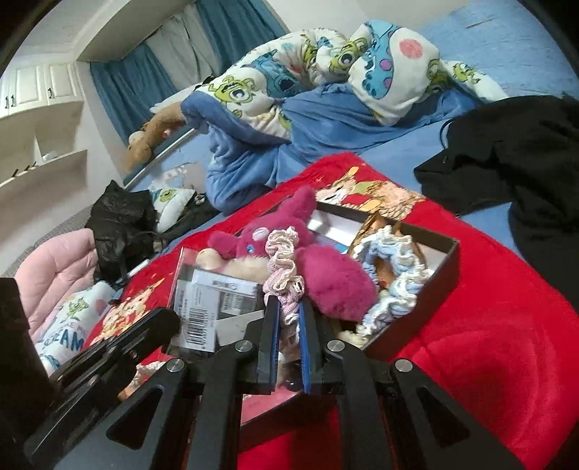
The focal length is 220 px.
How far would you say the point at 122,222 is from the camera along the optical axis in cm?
95.8

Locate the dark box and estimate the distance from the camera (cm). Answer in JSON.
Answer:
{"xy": [451, 253], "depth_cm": 10.7}

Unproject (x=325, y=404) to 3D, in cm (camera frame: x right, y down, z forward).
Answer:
(2.2, 9.2, 10.4)

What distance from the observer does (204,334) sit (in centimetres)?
13.6

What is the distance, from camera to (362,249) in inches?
4.88

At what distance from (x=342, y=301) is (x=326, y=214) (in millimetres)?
189

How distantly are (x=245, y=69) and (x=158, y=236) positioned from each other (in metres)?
0.897

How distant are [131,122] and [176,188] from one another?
1.025 metres

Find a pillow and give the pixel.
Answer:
[72, 322]

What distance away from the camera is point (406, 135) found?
521mm

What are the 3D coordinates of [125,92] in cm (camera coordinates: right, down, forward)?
(-151.2, -142.2, 127.4)

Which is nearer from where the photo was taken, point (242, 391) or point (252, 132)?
point (242, 391)

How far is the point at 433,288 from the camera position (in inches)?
4.25

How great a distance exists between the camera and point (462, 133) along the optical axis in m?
0.234

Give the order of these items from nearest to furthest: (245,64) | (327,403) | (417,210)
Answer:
(327,403), (417,210), (245,64)

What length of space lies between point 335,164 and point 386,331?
19.47 inches

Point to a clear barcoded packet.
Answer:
[214, 297]

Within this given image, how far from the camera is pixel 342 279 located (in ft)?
0.358

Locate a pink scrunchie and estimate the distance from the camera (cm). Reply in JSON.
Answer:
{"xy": [284, 271], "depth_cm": 12.2}

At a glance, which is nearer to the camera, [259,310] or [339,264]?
[339,264]

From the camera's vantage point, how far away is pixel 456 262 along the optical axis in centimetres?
11.3
